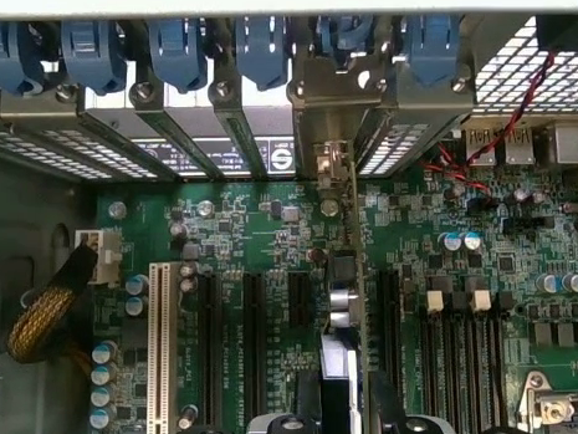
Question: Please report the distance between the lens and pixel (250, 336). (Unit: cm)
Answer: About 22.6cm.

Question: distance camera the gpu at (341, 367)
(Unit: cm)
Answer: About 13.8cm.

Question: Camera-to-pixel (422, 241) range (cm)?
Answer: About 23.0cm.

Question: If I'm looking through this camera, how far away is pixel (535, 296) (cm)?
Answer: About 22.7cm.

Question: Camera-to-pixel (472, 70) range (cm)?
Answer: About 12.6cm.

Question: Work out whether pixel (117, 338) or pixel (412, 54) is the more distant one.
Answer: Pixel (117, 338).

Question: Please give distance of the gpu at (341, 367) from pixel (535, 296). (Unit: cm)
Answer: About 13.5cm.

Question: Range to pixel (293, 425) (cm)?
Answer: About 10.9cm.

